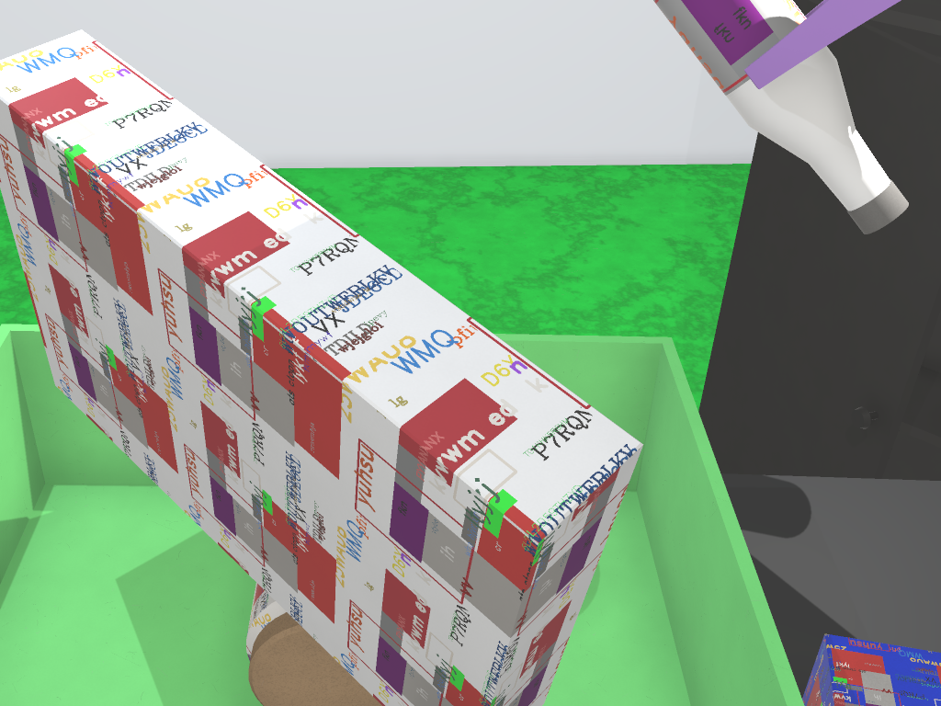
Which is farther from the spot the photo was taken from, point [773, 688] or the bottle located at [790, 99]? bottle located at [790, 99]
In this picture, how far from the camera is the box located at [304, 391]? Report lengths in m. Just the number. 0.356
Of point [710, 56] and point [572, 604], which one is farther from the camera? point [710, 56]
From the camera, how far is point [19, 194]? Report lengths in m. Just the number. 0.449
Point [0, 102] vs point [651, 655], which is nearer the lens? point [0, 102]
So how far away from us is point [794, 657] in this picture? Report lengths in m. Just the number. 0.595
